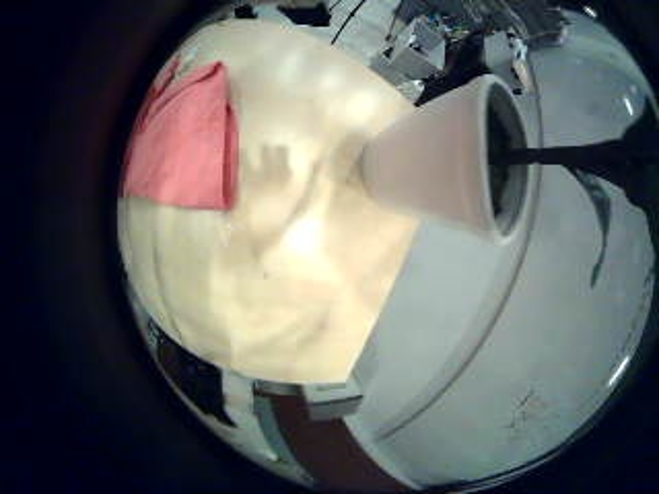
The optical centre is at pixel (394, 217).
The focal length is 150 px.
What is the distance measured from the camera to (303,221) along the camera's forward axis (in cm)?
22.2

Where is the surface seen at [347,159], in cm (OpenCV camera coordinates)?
(-8.1, -9.7, 24.3)

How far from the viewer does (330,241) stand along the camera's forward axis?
25.1 centimetres

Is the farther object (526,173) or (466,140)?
(526,173)

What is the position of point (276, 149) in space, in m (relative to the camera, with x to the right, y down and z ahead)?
(-0.175, -0.101, 0.180)

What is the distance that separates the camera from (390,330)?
0.81 meters

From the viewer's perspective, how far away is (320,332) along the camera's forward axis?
260mm

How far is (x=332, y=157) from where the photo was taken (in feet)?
0.75

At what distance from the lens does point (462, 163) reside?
102 mm

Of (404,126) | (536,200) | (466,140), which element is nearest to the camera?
(466,140)

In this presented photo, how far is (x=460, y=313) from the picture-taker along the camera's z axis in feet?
1.93

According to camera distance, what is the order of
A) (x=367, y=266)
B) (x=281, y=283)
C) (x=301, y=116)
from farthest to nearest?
(x=367, y=266) > (x=281, y=283) > (x=301, y=116)

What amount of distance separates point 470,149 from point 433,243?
0.76 m

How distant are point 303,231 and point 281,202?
5.7 centimetres

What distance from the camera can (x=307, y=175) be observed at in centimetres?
21.4

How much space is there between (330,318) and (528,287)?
655mm

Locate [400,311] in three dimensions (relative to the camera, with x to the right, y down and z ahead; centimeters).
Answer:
(2.9, 54.9, 81.2)

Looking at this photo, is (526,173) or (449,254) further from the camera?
(449,254)

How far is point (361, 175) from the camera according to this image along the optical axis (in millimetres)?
261

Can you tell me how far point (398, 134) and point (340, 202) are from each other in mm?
146

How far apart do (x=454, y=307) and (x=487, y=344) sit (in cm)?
22.4

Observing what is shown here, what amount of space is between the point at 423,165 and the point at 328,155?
6.61 inches

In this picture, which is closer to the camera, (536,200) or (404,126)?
(404,126)
